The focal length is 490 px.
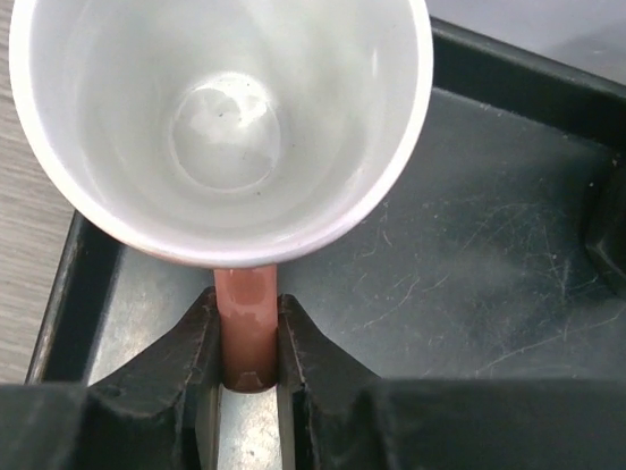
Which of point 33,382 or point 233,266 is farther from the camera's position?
point 33,382

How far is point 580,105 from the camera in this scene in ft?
0.673

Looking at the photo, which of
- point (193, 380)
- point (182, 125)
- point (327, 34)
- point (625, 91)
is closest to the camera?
point (193, 380)

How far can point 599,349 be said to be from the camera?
0.741ft

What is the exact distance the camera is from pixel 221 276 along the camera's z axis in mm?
116

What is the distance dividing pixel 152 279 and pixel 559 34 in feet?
0.626

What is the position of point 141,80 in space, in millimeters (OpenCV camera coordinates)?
(-44, -39, 121)

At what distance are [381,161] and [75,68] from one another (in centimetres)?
6.4

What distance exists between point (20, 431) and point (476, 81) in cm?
20.7

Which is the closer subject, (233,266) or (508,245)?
(233,266)

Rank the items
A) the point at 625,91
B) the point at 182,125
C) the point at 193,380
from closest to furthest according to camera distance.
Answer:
the point at 193,380 → the point at 182,125 → the point at 625,91

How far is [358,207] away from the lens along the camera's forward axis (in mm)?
87

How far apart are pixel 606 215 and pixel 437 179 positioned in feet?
0.218

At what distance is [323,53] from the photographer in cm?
12.0

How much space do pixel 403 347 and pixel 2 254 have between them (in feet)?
0.544

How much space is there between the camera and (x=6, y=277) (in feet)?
0.588

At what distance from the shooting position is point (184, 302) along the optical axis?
192 millimetres

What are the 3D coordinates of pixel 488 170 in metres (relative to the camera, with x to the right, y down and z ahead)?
(0.073, -0.027, 0.215)

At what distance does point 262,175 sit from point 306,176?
0.080ft

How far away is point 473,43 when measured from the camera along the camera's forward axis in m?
0.188

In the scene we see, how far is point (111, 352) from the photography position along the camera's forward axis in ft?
0.610

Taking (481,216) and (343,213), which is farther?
(481,216)

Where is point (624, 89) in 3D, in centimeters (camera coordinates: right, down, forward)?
(11.7, -5.5, 19.9)
